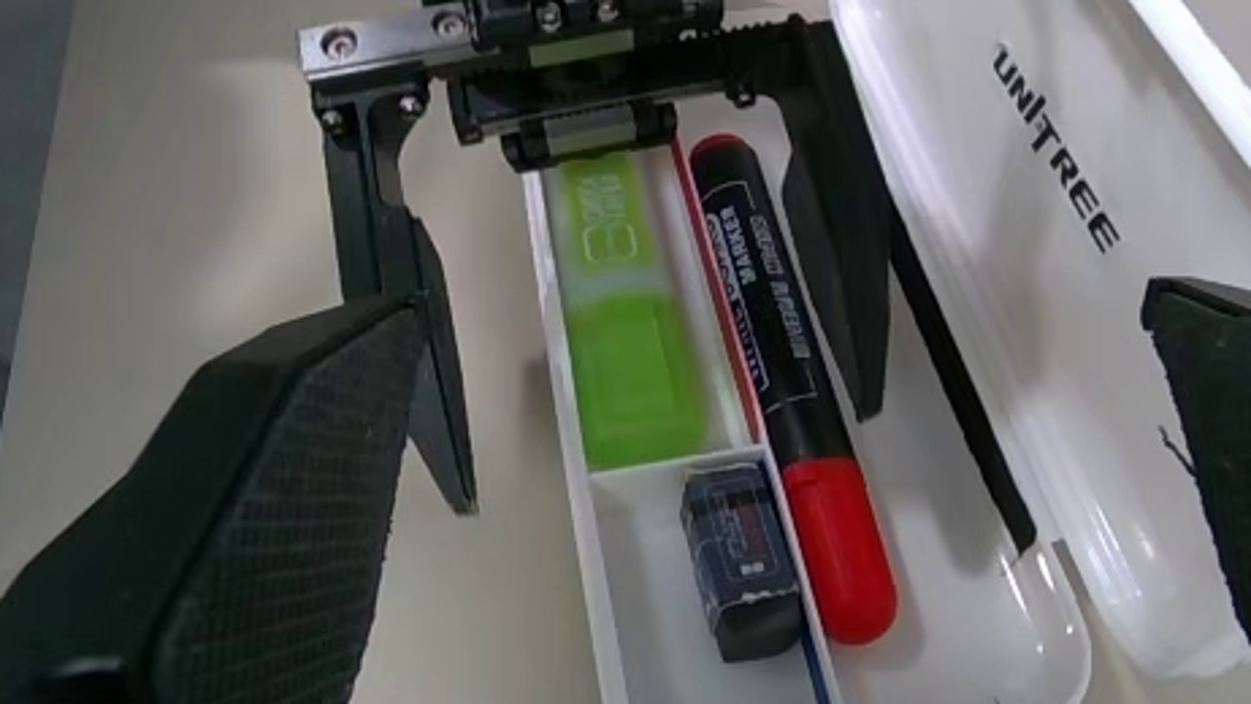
the small dark cylinder located at (740, 559) major axis length	0.04 m
the small dark cylinder located at (740, 559) distance from viewpoint	0.19 m
gripper opening for the small dark cylinder located at (740, 559)	0.02 m
depth to the lime-green highlighter located at (624, 304)	0.23 m
